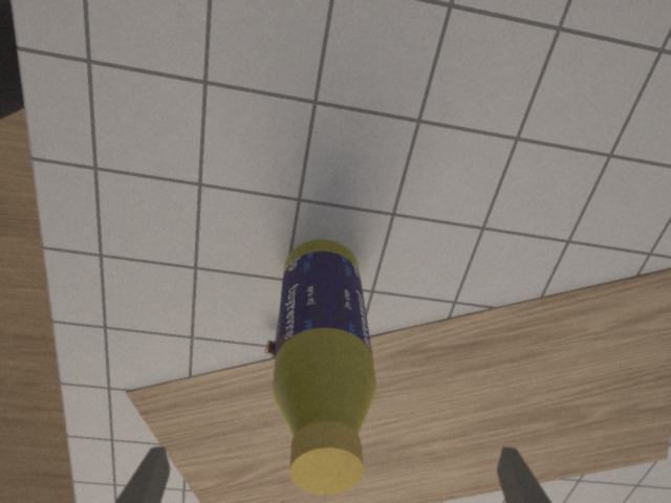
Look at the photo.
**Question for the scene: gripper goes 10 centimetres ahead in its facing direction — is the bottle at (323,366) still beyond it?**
no

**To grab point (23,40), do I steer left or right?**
It's left for point (23,40).

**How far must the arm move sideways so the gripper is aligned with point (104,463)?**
It's 19.7 centimetres to the left.

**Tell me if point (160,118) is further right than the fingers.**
no

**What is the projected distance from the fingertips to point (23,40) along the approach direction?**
Close to 18.4 centimetres.

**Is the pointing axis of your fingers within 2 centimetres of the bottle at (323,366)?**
no

